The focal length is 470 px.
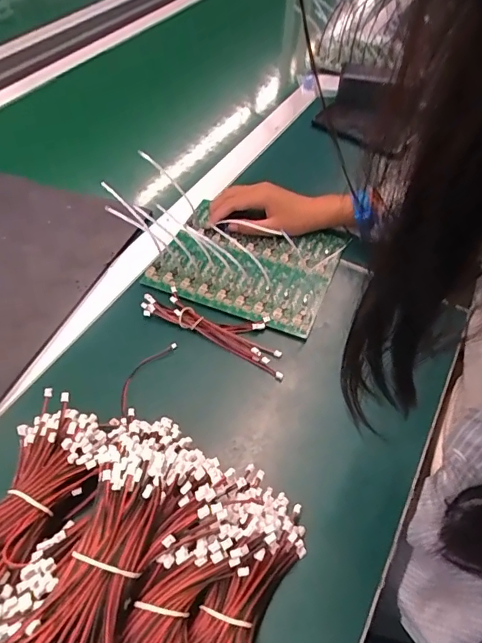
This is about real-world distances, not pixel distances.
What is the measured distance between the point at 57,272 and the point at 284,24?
2.013 meters

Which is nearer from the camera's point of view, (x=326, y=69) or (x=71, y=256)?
(x=71, y=256)

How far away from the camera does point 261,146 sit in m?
0.721

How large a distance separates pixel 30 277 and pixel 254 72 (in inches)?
71.52

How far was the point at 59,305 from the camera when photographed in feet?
1.659

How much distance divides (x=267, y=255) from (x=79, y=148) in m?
0.799

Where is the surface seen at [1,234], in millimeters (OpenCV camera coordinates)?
(-290, -105, 567)

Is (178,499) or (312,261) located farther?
(312,261)

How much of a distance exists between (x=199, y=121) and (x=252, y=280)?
143.7cm

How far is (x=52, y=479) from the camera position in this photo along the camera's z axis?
0.350 metres

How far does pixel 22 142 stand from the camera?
36.95 inches

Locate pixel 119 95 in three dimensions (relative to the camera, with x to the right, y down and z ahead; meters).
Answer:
(-0.291, -0.542, 1.123)

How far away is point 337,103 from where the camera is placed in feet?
2.535

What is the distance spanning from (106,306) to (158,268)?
73 millimetres

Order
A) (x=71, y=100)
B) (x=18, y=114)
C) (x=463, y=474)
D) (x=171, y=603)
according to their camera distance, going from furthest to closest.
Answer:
(x=71, y=100), (x=18, y=114), (x=463, y=474), (x=171, y=603)

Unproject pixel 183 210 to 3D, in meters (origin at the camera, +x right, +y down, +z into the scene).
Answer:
(-0.077, -0.149, 0.626)

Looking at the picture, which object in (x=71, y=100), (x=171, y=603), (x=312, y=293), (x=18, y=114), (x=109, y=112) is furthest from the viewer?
(x=109, y=112)

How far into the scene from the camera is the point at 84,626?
0.264 m

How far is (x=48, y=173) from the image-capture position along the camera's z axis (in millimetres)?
1119

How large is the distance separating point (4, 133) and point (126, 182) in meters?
0.643

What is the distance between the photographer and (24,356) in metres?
0.461

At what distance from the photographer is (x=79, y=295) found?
51.3 cm
